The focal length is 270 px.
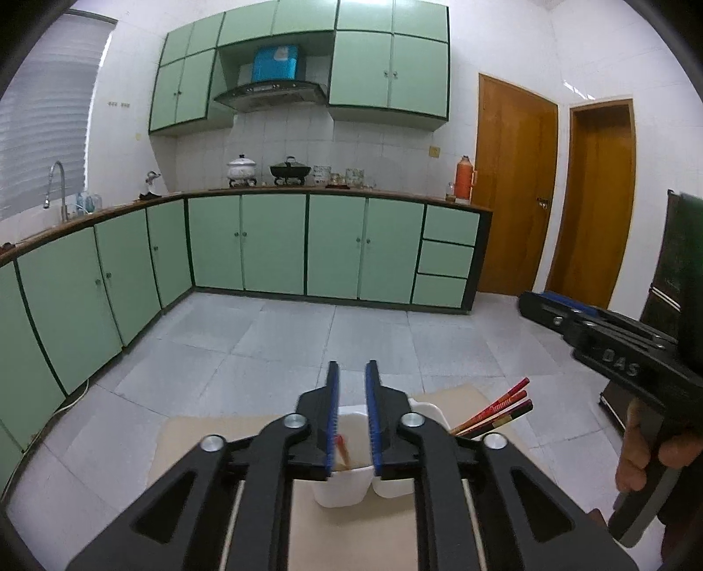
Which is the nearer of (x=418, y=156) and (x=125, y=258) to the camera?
(x=125, y=258)

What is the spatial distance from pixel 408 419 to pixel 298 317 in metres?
1.637

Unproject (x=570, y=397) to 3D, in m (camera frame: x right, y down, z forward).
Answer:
(1.219, 0.552, 1.040)

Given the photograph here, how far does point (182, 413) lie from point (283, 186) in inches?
57.91

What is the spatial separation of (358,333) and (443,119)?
1.472 meters

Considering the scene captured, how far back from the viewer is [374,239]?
165.5cm

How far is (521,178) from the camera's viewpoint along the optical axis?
1.814 metres

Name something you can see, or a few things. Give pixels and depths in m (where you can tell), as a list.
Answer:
- grey tiled floor (308, 343): 1.443 m
- red-tipped chopstick (343, 452)
- beige mat (352, 536)
- white two-part utensil holder (347, 483): 0.217 m

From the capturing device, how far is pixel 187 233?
5.531ft

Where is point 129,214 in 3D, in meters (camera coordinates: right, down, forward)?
(-1.219, -0.464, 1.051)

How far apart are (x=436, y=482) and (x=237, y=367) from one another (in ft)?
4.316

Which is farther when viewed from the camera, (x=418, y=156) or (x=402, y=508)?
(x=418, y=156)

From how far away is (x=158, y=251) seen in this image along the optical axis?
4.548 ft

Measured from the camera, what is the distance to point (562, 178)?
5.495ft

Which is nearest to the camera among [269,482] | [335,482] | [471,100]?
[269,482]

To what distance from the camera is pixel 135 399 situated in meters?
0.858

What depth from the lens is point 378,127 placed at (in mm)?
1787

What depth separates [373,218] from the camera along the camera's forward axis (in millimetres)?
1600
